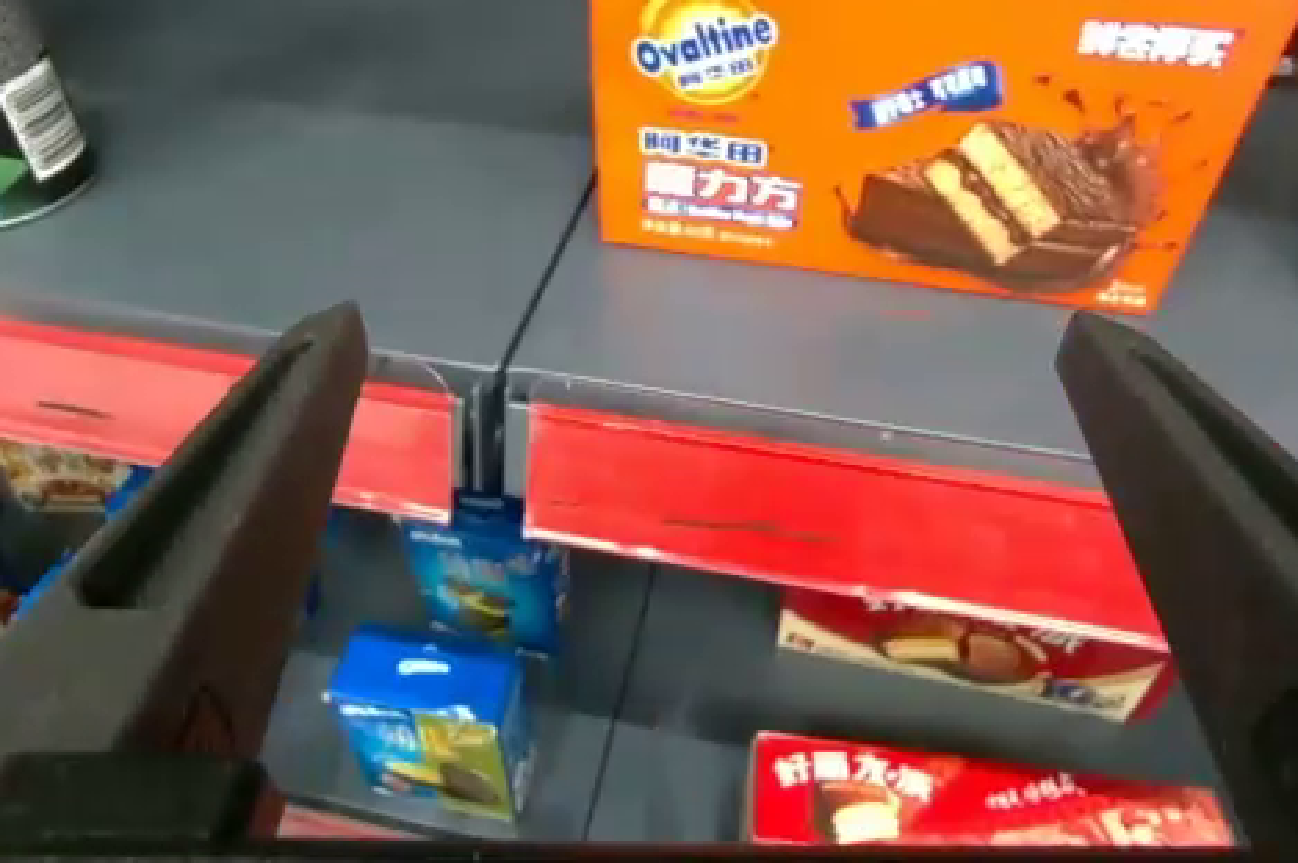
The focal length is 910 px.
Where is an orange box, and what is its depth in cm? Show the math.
Pixel: (936, 92)
Opposite edges: (592, 79), (1241, 127)
Span in the image = sqrt((1241 - 592)^2 + (127 - 79)^2) = 651 px
True span: about 17.3 cm
Distance = focal length * true span / span in the image = 910 * 17.3 / 651 = 24.2 cm
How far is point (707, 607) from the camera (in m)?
0.638
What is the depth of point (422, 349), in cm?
26.3
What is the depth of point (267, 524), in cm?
9.0
